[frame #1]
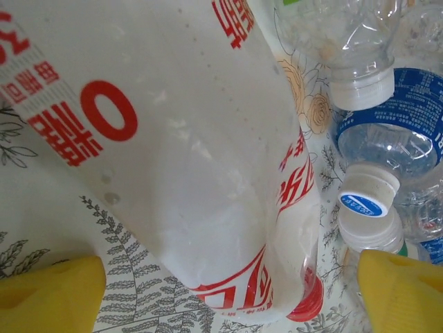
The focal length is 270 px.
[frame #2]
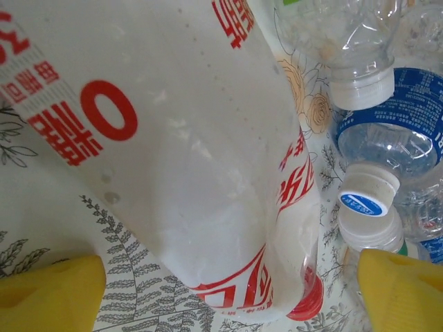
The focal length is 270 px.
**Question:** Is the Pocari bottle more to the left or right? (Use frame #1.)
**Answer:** right

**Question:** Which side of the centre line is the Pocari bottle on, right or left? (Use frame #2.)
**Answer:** right

